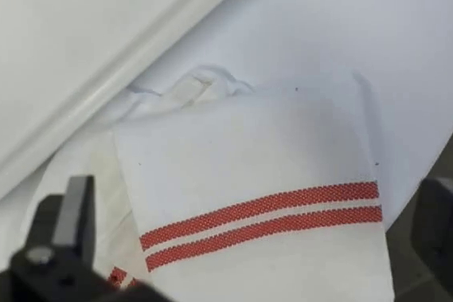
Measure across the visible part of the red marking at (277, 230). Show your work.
Real size ≈ 14.5 cm
Endpoints: (146, 259), (379, 208)
Apparent size = √((379 − 146)² + (259 − 208)²) = 239 px
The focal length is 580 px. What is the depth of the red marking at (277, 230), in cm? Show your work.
Depth = focal length × real size / apparent size = 580 × 14.5 / 239 = 35.2 cm
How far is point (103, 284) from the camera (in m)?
0.108
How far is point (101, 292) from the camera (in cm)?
10.4
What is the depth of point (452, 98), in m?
0.353
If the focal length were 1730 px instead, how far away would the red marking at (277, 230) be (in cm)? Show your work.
Depth = focal length × real size / apparent size = 1730 × 14.5 / 239 = 105.0 cm
